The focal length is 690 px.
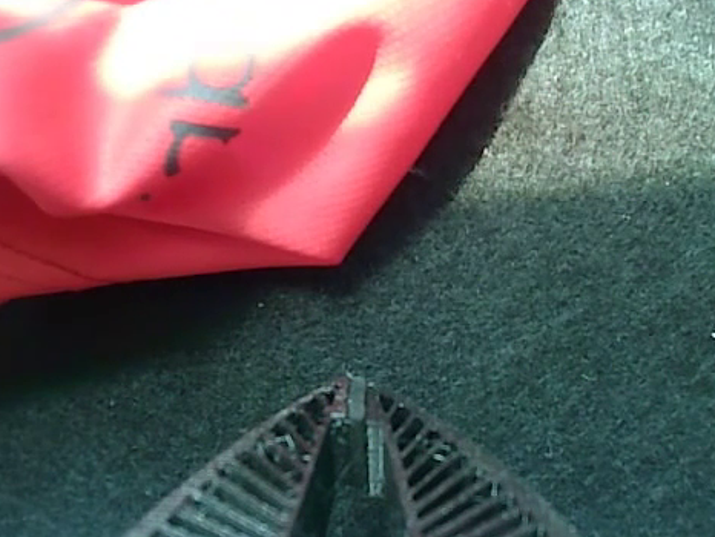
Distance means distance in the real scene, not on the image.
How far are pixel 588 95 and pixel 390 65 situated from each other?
4.6 centimetres

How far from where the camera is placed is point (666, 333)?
13.8cm

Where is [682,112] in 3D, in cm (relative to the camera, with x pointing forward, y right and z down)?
(14.5, 6.8, -3.3)

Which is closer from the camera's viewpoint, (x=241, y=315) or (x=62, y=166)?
(x=62, y=166)

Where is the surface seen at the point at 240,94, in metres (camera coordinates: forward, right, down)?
(0.126, -0.021, -0.031)

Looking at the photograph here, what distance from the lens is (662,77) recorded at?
147mm

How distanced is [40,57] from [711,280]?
129 mm

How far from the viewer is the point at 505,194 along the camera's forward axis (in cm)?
14.7

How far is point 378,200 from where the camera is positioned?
137mm

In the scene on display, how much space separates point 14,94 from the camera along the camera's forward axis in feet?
0.38

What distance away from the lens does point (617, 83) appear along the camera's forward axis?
14.8cm

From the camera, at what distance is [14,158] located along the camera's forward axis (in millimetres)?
114

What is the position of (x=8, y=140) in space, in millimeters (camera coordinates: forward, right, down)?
(114, -55, -20)

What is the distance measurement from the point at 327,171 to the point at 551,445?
0.230ft

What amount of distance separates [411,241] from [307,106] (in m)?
0.04

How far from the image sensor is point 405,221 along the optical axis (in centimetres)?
14.9

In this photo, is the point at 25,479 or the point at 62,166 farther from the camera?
the point at 25,479

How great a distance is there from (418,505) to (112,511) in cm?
7.9

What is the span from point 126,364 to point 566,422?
0.09m

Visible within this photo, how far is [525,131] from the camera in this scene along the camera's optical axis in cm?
14.9
